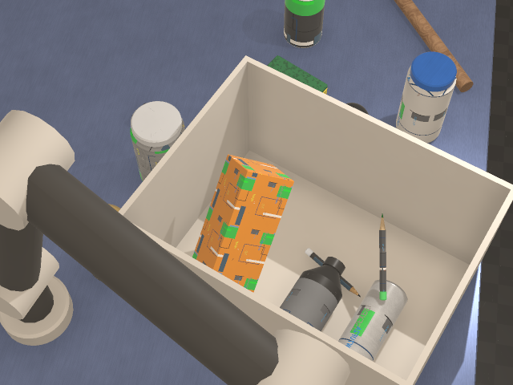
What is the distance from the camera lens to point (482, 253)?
3.199ft

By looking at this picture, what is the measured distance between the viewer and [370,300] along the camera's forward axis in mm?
1127

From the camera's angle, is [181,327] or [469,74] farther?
[469,74]

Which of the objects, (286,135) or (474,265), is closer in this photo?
(474,265)

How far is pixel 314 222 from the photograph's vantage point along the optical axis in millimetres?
1244

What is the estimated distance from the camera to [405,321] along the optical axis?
3.815 feet

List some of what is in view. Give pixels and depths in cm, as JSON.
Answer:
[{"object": "box", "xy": [243, 219], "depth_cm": 107.1}, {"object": "can", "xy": [373, 320], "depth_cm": 110.7}]

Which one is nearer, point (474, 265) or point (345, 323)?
point (474, 265)

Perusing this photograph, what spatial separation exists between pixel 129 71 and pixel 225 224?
17.51 inches

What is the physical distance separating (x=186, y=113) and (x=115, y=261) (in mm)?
666

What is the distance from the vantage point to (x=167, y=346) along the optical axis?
3.771 ft

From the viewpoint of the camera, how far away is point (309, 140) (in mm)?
1191

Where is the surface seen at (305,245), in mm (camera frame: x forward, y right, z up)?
(1225, 73, -78)

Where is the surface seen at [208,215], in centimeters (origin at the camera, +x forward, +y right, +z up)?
(112.0, -6.6, -3.1)

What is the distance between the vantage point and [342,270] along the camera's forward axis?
1163 millimetres

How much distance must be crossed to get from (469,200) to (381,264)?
14.4 cm

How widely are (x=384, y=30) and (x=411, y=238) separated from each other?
0.411 m

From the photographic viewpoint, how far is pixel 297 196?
4.158ft
